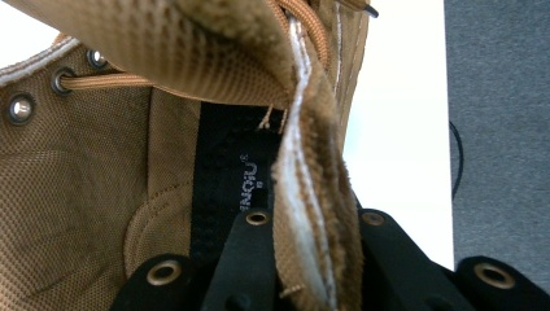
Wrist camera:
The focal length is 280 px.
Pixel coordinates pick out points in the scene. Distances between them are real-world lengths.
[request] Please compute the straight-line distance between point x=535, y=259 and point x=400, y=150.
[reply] 904mm.
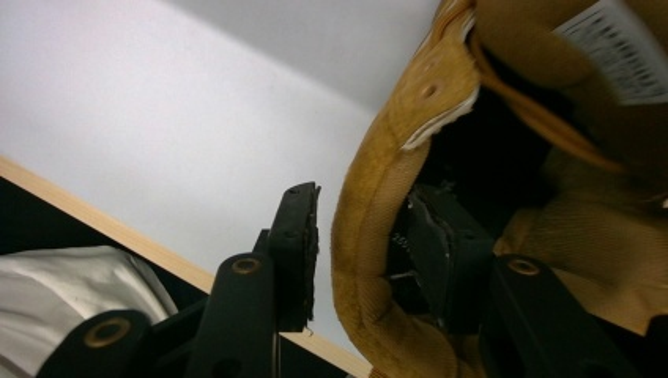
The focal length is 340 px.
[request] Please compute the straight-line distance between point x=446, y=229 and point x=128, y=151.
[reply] 254mm.
